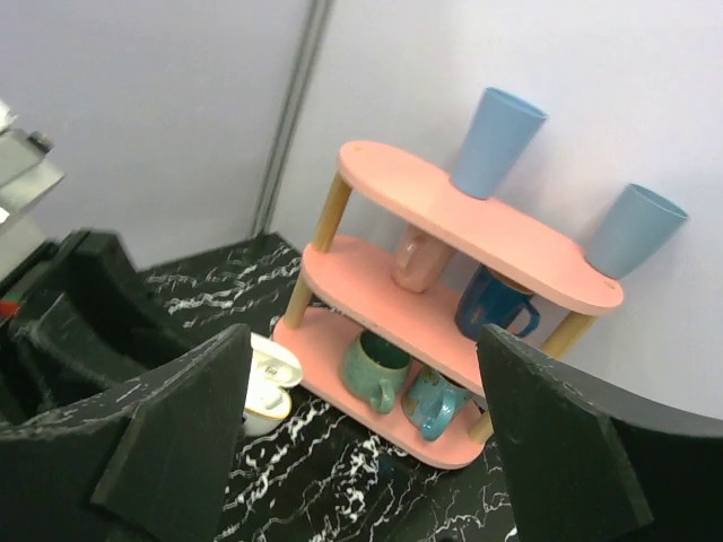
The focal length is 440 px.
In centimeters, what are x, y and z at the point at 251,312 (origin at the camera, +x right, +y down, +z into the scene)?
(-20.6, 6.6, 79.6)

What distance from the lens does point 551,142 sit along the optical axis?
0.614m

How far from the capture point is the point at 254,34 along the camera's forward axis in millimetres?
708

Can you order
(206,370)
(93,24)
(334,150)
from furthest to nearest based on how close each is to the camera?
(334,150), (93,24), (206,370)

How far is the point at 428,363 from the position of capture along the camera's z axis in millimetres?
581

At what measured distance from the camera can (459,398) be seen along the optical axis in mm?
628

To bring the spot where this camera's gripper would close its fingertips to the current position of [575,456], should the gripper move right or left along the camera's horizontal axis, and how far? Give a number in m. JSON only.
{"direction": "right", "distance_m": 0.039}

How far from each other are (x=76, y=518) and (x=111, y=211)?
0.759m

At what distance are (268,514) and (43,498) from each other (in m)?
0.555

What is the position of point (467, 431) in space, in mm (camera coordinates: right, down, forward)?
(165, 254, 718)

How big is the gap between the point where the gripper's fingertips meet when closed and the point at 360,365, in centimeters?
51.7

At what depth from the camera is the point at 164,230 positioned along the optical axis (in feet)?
2.684

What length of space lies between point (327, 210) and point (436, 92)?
26.4 cm

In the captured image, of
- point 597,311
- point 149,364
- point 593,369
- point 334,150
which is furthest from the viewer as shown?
point 334,150

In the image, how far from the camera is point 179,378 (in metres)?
0.097

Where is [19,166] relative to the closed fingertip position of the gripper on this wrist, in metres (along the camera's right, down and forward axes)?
(-0.125, -0.060, 0.012)

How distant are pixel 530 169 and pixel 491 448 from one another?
0.463 metres

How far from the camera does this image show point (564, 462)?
0.082 meters

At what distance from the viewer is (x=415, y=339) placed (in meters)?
0.592

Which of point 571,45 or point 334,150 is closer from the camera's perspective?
point 571,45

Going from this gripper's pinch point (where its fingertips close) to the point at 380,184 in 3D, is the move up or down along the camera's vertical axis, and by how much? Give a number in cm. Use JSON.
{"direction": "up", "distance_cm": 12.7}

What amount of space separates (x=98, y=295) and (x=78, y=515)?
0.606 feet

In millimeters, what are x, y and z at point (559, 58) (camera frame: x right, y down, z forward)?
(255, -286, 576)

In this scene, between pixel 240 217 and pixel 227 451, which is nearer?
pixel 227 451

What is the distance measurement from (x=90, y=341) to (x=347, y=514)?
0.484 m

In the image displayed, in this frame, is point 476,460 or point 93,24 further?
point 476,460

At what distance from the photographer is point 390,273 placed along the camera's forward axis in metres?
0.693
